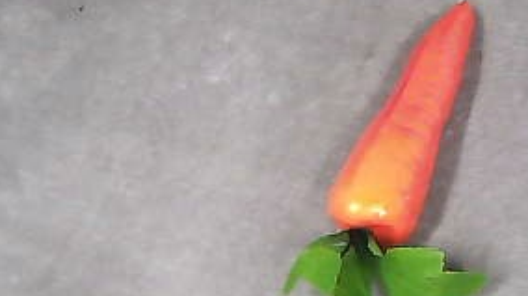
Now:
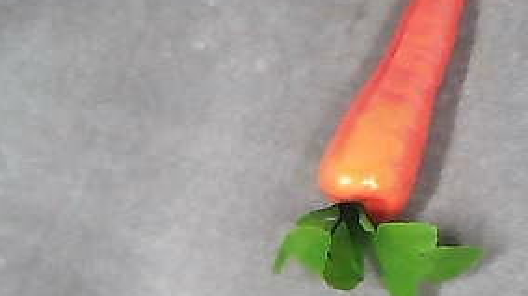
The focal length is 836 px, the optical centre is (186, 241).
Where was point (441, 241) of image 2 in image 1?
[447, 266]
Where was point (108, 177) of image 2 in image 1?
[123, 202]
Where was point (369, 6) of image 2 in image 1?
[378, 46]
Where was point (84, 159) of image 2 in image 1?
[99, 183]
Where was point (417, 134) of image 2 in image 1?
[424, 166]
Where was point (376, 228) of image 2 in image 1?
[384, 252]
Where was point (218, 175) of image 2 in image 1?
[230, 202]
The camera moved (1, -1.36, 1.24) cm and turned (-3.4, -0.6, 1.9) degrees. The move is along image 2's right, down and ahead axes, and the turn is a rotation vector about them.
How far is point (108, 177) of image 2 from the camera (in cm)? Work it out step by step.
In image 1: (123, 202)
Lens distortion: small
Corrected for the turn = (123, 202) rotated by (3.4, 0.6, -1.9) degrees = (129, 154)
Shift in y = 154 - 177 = -23 px
Pixels from centre = 154 - 241 = -87 px
Depth = (focal length · move down - pixels from centre · move ahead) / shift = (836 · (-1.36) - (-87) · 1.24) / (-23) = (-1136.96 - (-107.88)) / (-23) = -1029.08 / (-23) = 44.7 cm
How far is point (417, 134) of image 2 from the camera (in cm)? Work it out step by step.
In image 1: (424, 166)
Lens distortion: small
Corrected for the turn = (424, 166) rotated by (3.4, 0.6, -1.9) degrees = (432, 107)
Shift in y = 107 - 134 = -27 px
Pixels from centre = 107 - 241 = -134 px
Depth = (focal length · move down - pixels from centre · move ahead) / shift = (836 · (-1.36) - (-134) · 1.24) / (-27) = (-1136.96 - (-166.16)) / (-27) = -970.8 / (-27) = 36.0 cm
